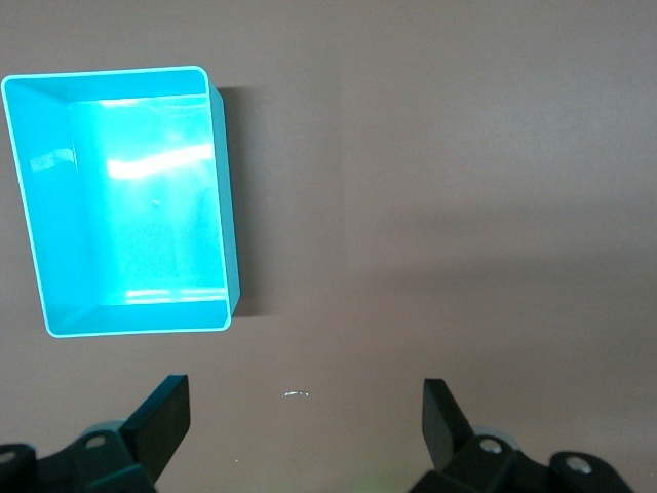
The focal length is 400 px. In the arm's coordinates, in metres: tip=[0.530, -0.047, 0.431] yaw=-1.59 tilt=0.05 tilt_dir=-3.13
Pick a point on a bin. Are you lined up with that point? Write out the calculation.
Bin: at (221, 194)
Where the gripper would land: (324, 252)
Error right in the image ≈ -0.131 m
Error up in the image ≈ 0.089 m
Image right, in the arm's axes = (cos(yaw), sin(yaw)) = (cos(-1.59), sin(-1.59)) = (-0.019, -1.000)
Image up, in the arm's axes = (-sin(yaw), cos(yaw)) = (1.000, -0.019)
Move = error right × image right + error up × image up = -0.131 × (-0.019, -1.000) + 0.089 × (1.000, -0.019) = (0.091, 0.129) m
New position = tip + move = (0.530, -0.047) + (0.091, 0.129) = (0.621, 0.082) m
Distance to move = √(0.091² + 0.129²) = 0.158 m
Lined up (within 0.02 m)? 0.158 ≥ 0.02, so no
